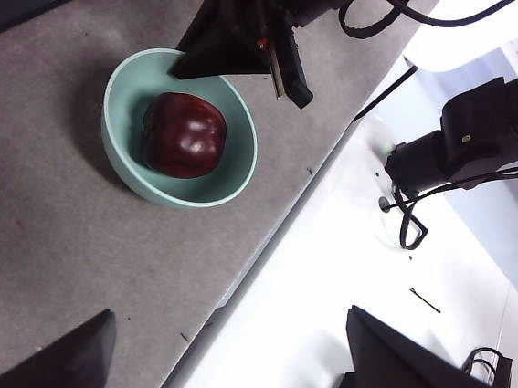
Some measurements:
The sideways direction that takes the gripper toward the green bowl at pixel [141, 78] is left.
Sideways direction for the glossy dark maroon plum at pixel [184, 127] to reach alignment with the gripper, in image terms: right.
